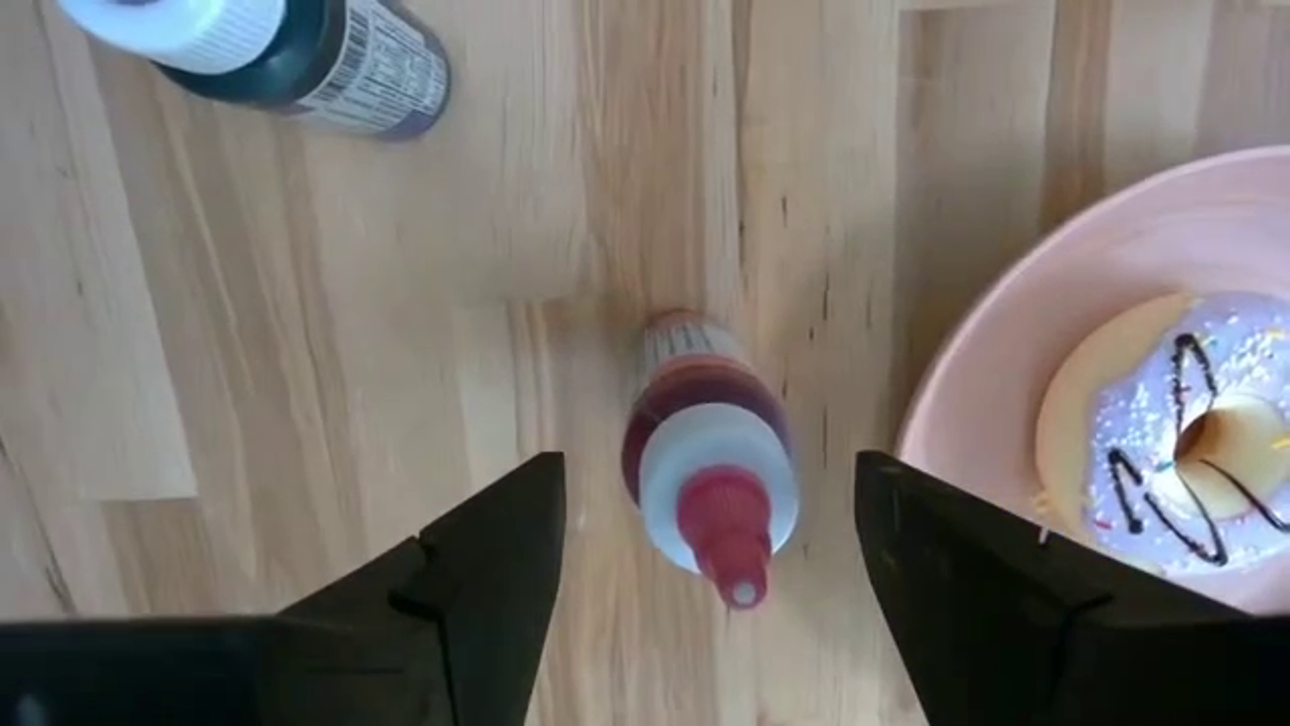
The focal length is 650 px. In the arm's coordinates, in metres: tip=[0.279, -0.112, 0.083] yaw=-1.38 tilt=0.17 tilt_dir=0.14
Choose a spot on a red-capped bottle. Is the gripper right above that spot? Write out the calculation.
Red-capped bottle: pixel (706, 454)
Spot straight below the gripper: (718, 475)
Gap right in the picture ≈ -0.002 m
Gap up in the picture ≈ 0.004 m
Picture right, in the arm's axes = (cos(yaw), sin(yaw)) = (cos(-1.38), sin(-1.38)) = (0.190, -0.982)
Picture up, in the arm's axes = (-sin(yaw), cos(yaw)) = (0.982, 0.190)
Move = gap right × picture right + gap up × picture up = -0.002 × (0.190, -0.982) + 0.004 × (0.982, 0.190) = (0.004, 0.003) m
Target = tip + move = (0.279, -0.112) + (0.004, 0.003) = (0.283, -0.109) m
Distance to move = √(0.004² + 0.003²) = 0.005 m
Lined up (within 0.02 m)? 0.005 < 0.02, so yes
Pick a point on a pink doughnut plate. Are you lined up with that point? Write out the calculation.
Pink doughnut plate: pixel (1008, 364)
Spot straight below the gripper: (718, 475)
Gap right in the picture ≈ 0.092 m
Gap up in the picture ≈ 0.004 m
Picture right, in the arm's axes = (cos(yaw), sin(yaw)) = (cos(-1.38), sin(-1.38)) = (0.190, -0.982)
Picture up, in the arm's axes = (-sin(yaw), cos(yaw)) = (0.982, 0.190)
Move = gap right × picture right + gap up × picture up = 0.092 × (0.190, -0.982) + 0.004 × (0.982, 0.190) = (0.021, -0.090) m
Target = tip + move = (0.279, -0.112) + (0.021, -0.090) = (0.300, -0.202) m
Distance to move = √(0.021² + (-0.090)²) = 0.092 m
Lined up (within 0.02 m)? 0.092 ≥ 0.02, so no
